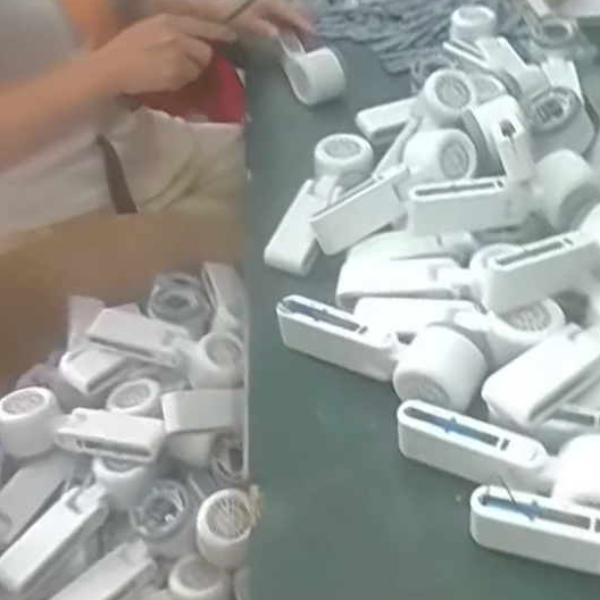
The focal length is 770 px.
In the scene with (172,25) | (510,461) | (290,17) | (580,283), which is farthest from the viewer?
(290,17)

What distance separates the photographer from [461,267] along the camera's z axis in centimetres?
64.1

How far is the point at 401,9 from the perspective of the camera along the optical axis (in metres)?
1.068

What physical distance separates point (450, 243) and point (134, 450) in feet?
1.150

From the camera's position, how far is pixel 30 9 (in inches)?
35.41

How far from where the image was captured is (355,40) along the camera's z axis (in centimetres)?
105.2

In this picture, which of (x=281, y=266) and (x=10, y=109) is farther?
(x=10, y=109)

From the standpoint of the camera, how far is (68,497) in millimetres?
733

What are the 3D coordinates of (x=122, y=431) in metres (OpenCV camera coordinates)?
(-0.169, 0.125, 0.757)

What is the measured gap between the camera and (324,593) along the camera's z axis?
20.13 inches

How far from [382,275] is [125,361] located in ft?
0.975

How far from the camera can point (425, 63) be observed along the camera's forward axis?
85.8 cm

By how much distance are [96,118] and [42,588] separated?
1.657 ft

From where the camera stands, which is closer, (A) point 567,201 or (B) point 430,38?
(A) point 567,201

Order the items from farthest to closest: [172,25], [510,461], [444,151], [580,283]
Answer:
[172,25] → [444,151] → [580,283] → [510,461]

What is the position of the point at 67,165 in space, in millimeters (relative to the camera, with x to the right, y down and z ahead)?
(-282, -166, 958)

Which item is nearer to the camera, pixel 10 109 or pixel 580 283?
pixel 580 283

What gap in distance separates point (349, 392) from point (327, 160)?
0.254 m

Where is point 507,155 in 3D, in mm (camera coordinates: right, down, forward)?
(166, -116, 603)

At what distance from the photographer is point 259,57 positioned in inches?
38.85

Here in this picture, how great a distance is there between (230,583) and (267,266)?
29.1 cm

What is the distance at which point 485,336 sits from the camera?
59.0cm

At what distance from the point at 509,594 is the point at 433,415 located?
12.3cm
